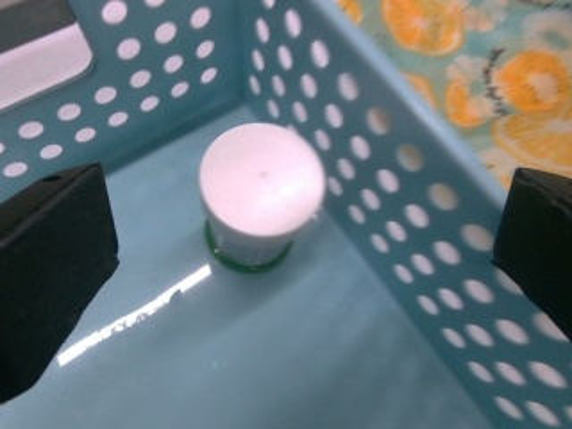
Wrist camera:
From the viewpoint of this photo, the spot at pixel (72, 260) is 2.8 inches away.
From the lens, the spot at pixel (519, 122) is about 7.4 inches away.
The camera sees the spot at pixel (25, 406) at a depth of 5.6 inches.
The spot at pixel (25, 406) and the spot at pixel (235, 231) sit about 4.3 inches from each other.
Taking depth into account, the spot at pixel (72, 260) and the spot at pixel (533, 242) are 3.5 inches apart.
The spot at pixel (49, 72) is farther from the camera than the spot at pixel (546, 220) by 2.3 inches.
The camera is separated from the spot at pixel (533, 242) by 3.0 inches.
